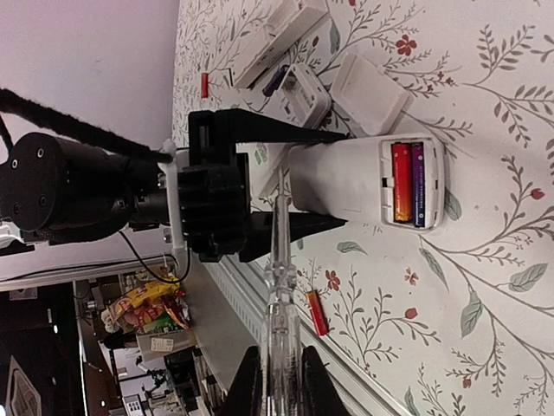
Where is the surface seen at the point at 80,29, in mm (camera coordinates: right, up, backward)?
(-496, 441, -532)

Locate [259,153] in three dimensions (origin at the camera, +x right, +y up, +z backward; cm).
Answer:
(-1.9, 5.1, -28.3)

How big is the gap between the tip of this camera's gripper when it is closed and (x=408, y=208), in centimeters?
10.5

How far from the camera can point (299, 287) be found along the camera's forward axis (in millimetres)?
283

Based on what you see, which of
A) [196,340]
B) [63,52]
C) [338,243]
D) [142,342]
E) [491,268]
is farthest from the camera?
[196,340]

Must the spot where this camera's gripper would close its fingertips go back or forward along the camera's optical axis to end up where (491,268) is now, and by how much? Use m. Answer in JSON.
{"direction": "forward", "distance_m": 0.029}

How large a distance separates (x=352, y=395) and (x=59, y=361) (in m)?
5.602

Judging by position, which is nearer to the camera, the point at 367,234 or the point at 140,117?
the point at 367,234

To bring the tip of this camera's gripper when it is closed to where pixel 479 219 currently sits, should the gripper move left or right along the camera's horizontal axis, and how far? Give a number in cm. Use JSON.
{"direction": "right", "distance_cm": 10.2}

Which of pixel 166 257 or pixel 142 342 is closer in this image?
pixel 142 342

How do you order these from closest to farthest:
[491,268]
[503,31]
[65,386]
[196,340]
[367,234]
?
1. [503,31]
2. [491,268]
3. [367,234]
4. [196,340]
5. [65,386]

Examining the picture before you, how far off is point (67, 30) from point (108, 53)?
0.135 metres

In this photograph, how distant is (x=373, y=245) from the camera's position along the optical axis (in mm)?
196

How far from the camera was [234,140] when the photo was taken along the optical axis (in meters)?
0.177

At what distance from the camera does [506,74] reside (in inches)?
4.00

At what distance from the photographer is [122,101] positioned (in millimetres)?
660

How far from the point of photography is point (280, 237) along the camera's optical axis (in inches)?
4.44

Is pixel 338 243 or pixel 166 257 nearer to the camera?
pixel 338 243

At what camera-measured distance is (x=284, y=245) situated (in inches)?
4.34

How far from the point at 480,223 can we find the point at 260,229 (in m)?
0.132

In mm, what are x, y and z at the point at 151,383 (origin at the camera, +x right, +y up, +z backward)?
(-1489, -2082, -2832)

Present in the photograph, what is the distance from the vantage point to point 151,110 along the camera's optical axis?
70.6 centimetres

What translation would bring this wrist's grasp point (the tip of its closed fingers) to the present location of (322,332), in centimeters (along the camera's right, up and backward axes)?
(3.8, -6.1, -15.5)

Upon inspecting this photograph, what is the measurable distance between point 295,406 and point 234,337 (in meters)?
0.466

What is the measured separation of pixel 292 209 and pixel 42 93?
0.715m

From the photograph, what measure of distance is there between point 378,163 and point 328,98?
0.079 meters

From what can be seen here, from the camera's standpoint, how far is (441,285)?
0.151 meters
